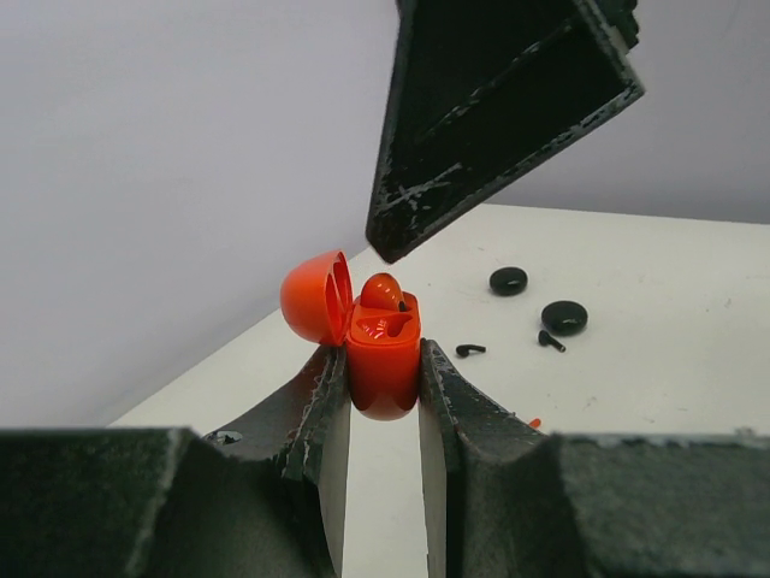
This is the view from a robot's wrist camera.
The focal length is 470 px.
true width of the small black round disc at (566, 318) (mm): 48
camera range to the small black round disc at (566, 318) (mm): 515
